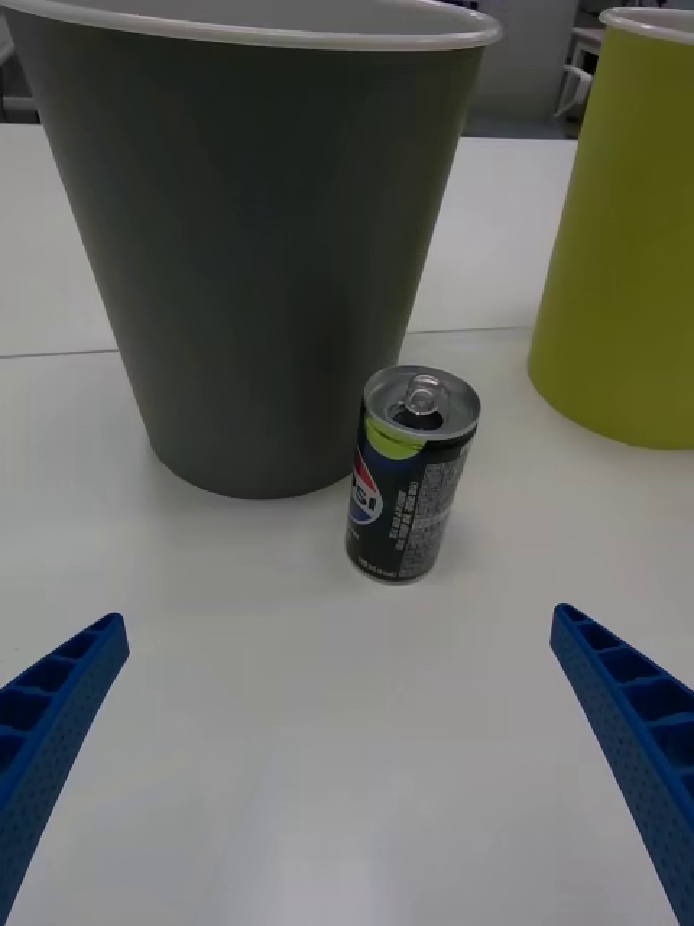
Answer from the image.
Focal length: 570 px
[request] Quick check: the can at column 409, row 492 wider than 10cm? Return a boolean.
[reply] False
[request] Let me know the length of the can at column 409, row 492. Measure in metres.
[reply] Approximately 0.114m
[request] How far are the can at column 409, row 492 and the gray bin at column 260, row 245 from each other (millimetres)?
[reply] Approximately 120mm
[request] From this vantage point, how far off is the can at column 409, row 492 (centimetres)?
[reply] Approximately 25.4cm
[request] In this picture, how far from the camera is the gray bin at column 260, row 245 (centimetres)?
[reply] Approximately 22.1cm
